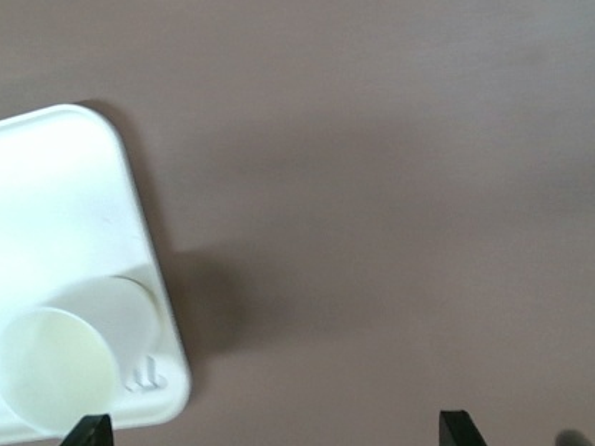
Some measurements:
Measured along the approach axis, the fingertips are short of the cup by 18 cm.
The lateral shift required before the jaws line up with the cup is 15 cm to the left.
